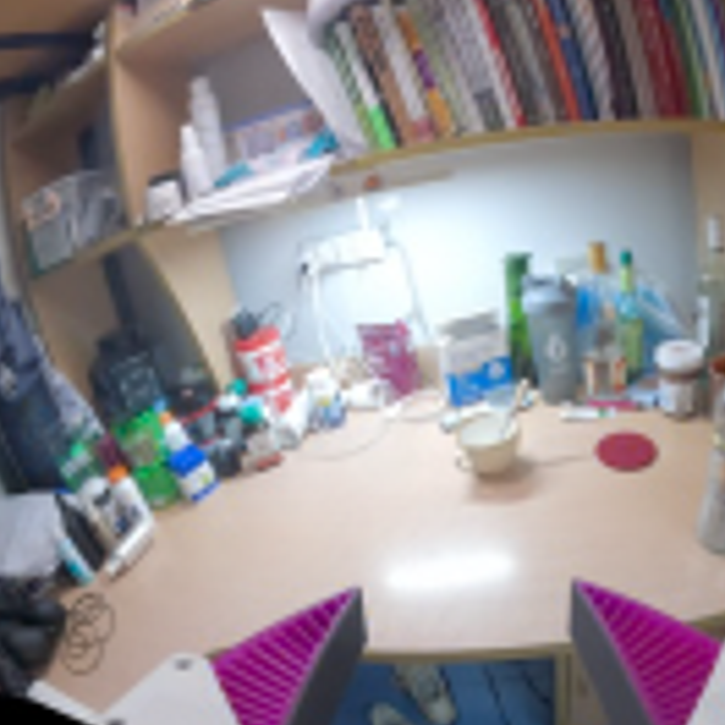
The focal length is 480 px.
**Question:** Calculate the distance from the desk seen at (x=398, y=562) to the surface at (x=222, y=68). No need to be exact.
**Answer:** approx. 1075 mm

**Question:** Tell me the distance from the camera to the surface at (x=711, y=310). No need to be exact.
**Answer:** approx. 653 mm

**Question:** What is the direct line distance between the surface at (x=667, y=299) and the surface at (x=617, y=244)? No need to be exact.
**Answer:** approx. 239 mm

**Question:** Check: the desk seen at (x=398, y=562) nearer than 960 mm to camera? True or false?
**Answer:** true

